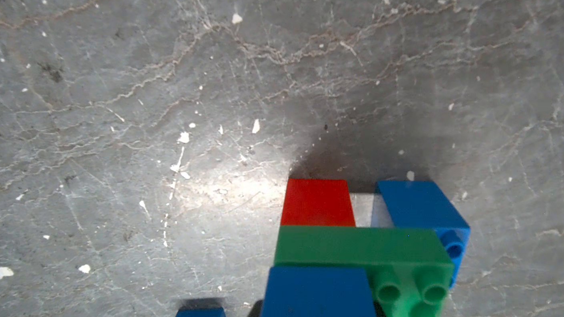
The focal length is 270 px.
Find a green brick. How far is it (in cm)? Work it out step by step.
Position in the image: (403, 258)
Opposite edges: (278, 238), (447, 289)
Size in pixels = √((447 − 278)² + (289 − 238)²) = 177 px
Actual size ≈ 6.1 cm
Distance from the camera = focal length × actual size / size in pixels = 270 × 6.1 / 177 = 9.3 cm
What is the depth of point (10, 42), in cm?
11.9
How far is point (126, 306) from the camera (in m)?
0.18
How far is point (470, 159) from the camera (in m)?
0.14
